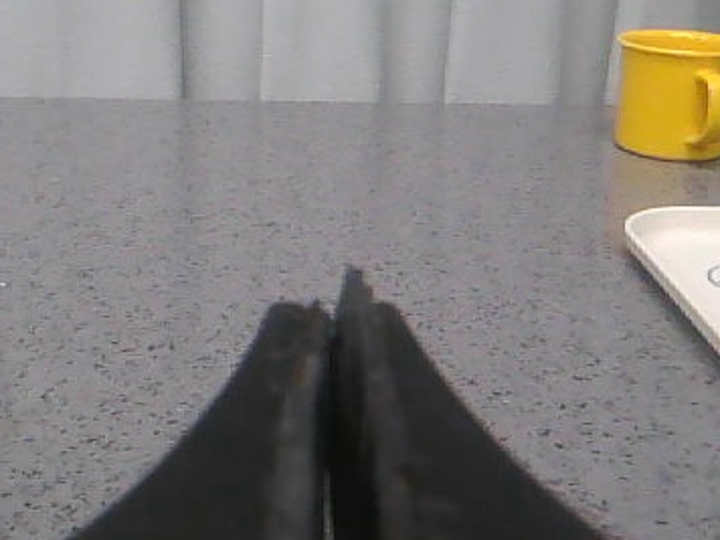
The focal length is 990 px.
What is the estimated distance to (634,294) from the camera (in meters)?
0.419

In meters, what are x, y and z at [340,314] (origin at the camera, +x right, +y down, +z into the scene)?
(-0.002, 0.005, 0.123)

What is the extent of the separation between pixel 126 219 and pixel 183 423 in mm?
190

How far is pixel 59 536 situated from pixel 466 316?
181mm

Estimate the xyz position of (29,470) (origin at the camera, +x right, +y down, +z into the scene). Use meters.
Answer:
(-0.096, 0.057, 0.296)

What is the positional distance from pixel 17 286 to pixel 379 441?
352 mm

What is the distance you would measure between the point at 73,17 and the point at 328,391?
24.96 inches

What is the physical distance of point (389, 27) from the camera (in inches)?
28.11

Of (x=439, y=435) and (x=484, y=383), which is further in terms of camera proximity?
(x=484, y=383)

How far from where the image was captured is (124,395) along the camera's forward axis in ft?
1.097

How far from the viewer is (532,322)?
1.282 ft

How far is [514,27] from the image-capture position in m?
0.713

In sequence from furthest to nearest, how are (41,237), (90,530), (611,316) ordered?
(41,237), (611,316), (90,530)

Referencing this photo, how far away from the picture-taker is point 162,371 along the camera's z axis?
349mm

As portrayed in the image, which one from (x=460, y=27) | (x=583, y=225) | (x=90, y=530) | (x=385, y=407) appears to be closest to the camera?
(x=90, y=530)

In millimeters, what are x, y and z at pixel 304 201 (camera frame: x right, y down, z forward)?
(-29, -36, 516)

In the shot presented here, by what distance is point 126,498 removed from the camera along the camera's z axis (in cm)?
7.7

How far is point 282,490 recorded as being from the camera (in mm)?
78

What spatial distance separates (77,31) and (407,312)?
40.8 cm

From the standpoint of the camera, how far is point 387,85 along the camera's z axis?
28.77 inches

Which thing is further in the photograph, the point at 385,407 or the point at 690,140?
the point at 690,140

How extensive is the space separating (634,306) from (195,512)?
1.160 ft

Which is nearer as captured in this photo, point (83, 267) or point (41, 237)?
point (83, 267)
